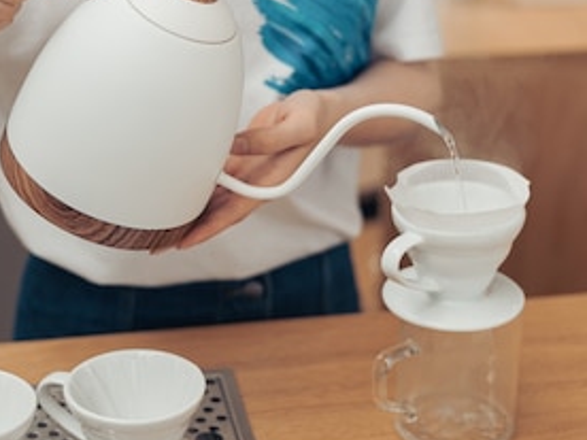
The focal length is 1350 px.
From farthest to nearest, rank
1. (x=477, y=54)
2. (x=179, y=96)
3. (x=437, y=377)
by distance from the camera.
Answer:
(x=477, y=54)
(x=437, y=377)
(x=179, y=96)

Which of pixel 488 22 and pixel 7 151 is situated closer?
pixel 7 151

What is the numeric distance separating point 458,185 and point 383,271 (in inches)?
4.1

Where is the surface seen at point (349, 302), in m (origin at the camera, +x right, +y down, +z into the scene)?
(0.06, 0.09, 1.38)

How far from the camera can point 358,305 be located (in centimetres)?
140

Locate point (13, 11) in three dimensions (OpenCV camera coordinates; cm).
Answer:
(-19, -14, 94)

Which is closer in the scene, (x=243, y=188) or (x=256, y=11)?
(x=243, y=188)

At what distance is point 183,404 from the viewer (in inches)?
37.0

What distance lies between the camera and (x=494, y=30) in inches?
87.2

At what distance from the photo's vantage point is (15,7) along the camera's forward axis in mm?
933

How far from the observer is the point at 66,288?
1269mm

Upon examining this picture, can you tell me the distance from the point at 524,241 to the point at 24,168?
1.43 meters

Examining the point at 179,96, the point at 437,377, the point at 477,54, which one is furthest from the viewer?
the point at 477,54

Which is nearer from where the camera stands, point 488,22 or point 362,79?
point 362,79

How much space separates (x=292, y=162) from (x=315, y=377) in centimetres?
19

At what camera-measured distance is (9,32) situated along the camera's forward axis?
1136 mm

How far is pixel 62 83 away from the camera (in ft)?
2.95

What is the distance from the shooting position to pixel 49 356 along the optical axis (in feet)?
3.74

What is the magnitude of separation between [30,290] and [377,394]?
40 centimetres

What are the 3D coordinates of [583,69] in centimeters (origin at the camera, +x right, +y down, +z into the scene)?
(46, -24, 215)

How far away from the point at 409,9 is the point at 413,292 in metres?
0.36

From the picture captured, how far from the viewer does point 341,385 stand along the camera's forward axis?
111 centimetres
